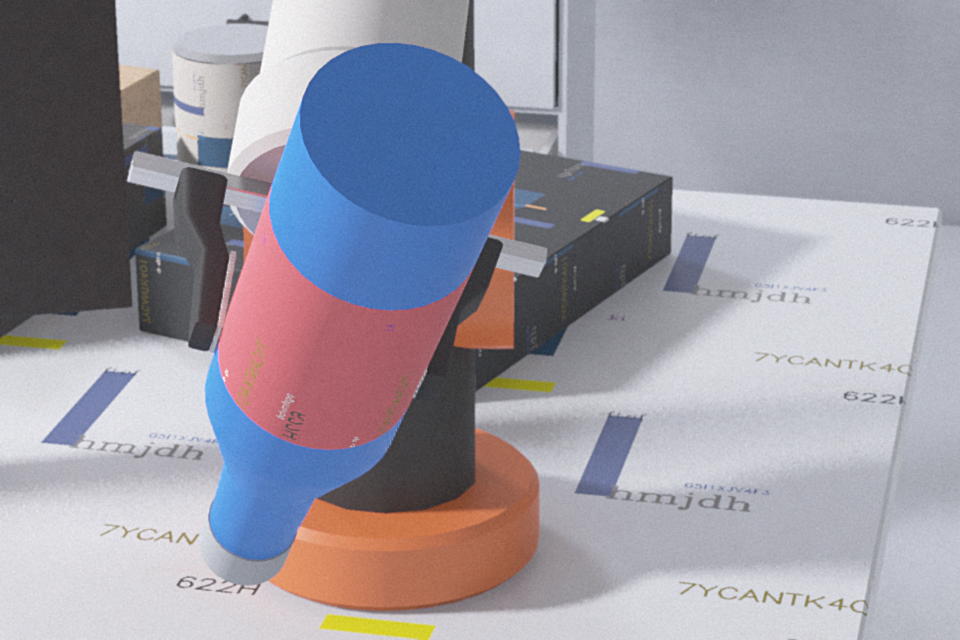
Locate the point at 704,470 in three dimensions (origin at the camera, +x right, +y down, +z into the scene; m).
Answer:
(0.108, 0.073, 1.291)

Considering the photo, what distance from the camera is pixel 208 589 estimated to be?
3.866 ft

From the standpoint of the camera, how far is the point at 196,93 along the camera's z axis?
61.82 inches

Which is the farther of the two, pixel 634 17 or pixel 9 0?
pixel 634 17

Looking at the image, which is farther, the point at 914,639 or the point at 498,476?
the point at 914,639

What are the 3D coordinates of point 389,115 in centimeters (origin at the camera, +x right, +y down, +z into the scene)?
(-2.4, -5.4, 70.6)

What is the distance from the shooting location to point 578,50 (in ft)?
9.047

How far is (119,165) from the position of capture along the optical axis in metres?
1.257

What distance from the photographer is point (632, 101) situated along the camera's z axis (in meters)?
4.392

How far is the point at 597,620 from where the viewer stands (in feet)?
3.777

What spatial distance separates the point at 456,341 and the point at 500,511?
8.2 cm

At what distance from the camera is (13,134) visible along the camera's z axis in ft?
4.069

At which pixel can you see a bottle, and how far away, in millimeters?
(348, 287), 714 millimeters

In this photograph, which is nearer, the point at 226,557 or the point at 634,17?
the point at 226,557

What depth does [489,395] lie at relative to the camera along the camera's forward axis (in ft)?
4.510

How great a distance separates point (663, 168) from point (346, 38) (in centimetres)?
361.5

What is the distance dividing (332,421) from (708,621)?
41.9 centimetres

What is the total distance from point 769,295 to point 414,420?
1.316 ft
